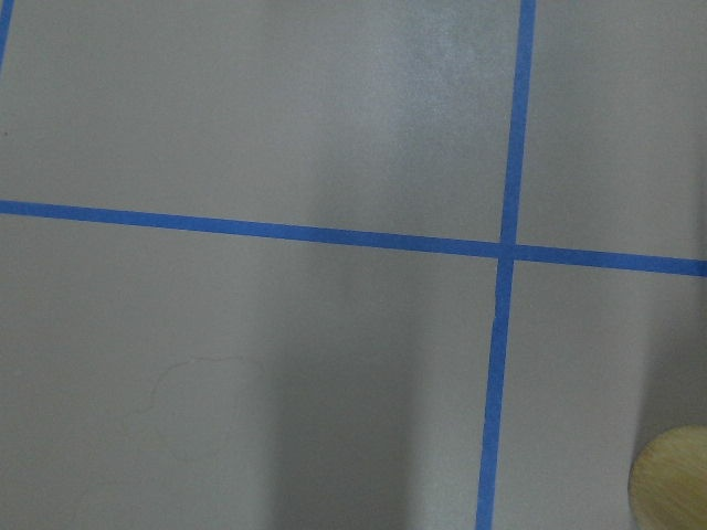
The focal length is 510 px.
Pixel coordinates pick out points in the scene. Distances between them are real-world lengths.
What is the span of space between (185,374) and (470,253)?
212mm

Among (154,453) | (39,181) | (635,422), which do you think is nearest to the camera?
(635,422)

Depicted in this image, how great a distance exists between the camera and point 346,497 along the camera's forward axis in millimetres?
332

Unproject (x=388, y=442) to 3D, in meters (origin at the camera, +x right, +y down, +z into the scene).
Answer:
(0.022, 0.116, 0.332)

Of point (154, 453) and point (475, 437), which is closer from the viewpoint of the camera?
point (475, 437)

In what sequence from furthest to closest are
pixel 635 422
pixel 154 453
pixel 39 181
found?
pixel 39 181, pixel 154 453, pixel 635 422

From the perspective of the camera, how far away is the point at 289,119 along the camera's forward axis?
1.191 ft

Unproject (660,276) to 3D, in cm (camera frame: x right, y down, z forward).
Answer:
(19.1, 0.8, 31.9)

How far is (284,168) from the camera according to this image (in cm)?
36.0

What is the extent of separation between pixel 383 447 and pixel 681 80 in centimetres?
30.6

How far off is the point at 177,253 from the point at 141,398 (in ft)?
0.34

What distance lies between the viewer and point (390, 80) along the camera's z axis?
356 mm

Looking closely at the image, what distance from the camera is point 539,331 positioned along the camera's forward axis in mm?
326

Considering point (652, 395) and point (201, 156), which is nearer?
point (652, 395)

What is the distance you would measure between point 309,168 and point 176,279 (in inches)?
4.86

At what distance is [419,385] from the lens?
1.092ft

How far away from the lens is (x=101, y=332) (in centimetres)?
36.6

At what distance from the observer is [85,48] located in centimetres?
39.2

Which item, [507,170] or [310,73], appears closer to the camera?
[507,170]

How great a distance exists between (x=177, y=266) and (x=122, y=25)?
0.19 m

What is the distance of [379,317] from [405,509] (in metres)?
0.12

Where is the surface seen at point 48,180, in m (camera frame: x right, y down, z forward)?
(-0.231, -0.063, 0.385)

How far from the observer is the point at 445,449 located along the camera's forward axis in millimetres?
326
